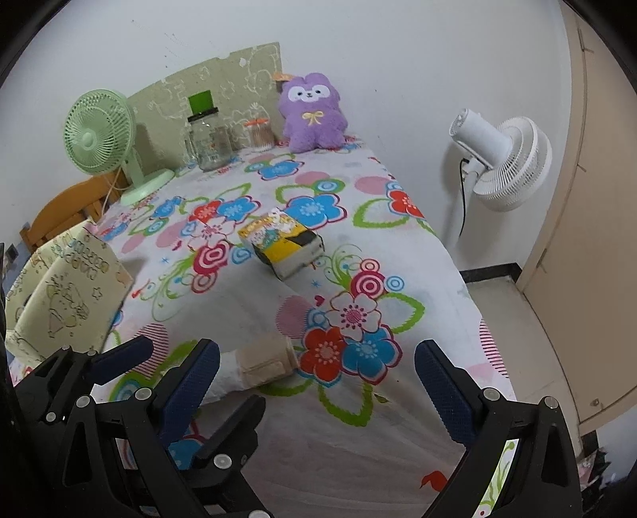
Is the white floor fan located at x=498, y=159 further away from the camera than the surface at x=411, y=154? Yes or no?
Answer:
no
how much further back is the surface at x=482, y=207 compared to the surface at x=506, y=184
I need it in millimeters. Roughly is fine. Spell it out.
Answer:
three hundred fifty millimetres
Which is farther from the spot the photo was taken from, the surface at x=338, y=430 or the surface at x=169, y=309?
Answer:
the surface at x=169, y=309
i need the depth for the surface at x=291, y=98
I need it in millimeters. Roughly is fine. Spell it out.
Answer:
four hundred thirty-six millimetres
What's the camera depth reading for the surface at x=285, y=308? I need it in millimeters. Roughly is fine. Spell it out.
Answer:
one hundred eighty-nine millimetres
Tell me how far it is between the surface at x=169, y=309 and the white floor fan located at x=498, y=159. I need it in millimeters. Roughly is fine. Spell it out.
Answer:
seven hundred millimetres
